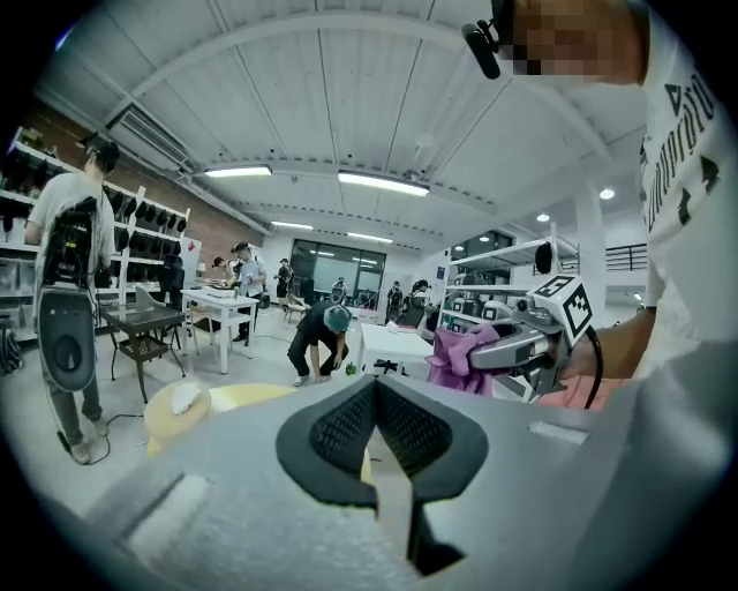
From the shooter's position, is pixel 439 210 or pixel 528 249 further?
pixel 439 210

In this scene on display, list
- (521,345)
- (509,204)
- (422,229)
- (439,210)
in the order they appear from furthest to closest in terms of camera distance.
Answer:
(422,229), (439,210), (509,204), (521,345)

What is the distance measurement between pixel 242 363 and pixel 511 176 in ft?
13.896

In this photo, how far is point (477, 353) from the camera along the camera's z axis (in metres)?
0.179

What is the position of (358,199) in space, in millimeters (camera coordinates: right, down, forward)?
(-261, -1918, 3391)

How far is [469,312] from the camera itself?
2471 millimetres

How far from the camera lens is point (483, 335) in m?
0.194

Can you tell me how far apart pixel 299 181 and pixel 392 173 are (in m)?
1.803

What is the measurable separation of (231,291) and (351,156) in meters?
2.377

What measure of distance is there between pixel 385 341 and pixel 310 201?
12.207 feet

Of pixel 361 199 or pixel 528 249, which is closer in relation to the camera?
pixel 528 249

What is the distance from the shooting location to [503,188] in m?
1.975

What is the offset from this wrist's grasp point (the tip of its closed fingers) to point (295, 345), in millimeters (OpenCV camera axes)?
(-802, 527, 1619)

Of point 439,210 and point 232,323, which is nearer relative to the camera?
point 232,323

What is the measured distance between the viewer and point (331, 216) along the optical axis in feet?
14.231

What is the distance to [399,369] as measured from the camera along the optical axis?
2076mm

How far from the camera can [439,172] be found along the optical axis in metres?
2.094

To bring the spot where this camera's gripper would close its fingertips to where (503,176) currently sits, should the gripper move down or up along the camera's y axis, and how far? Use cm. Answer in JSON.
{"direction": "up", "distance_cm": 158.3}

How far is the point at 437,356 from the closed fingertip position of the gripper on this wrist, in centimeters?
13.2

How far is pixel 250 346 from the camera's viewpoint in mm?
2002

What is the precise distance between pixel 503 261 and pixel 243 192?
5.366 metres

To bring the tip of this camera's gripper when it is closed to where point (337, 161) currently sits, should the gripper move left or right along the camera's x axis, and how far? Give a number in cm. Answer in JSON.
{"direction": "left", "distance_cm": 50.2}

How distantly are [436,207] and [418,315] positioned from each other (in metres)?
2.151

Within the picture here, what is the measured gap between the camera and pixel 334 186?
2980 millimetres

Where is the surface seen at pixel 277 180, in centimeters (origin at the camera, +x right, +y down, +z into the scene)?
(-182.2, -216.2, 284.9)

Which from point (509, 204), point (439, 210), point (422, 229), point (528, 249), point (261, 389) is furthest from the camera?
point (422, 229)

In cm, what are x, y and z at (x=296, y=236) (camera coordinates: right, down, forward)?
(-233.8, -175.1, 518.1)
